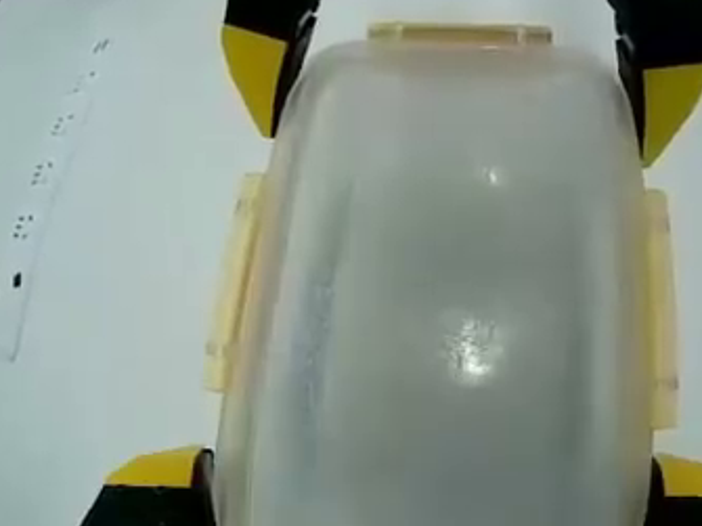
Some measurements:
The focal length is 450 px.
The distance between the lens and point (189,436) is 18 cm.
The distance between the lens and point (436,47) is 14 cm.
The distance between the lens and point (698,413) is 13 cm.
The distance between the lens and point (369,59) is 14 cm.
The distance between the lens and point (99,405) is 20 cm.
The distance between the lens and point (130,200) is 24 cm.
